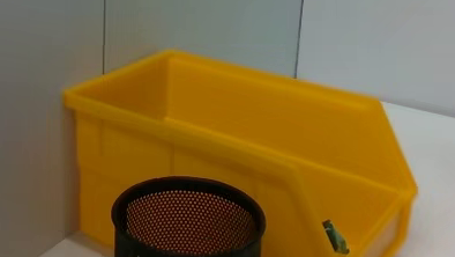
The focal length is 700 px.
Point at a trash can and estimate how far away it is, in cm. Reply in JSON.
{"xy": [188, 232], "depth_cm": 41.3}
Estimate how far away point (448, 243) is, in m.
0.545
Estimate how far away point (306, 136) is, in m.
0.537
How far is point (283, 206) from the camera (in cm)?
41.2
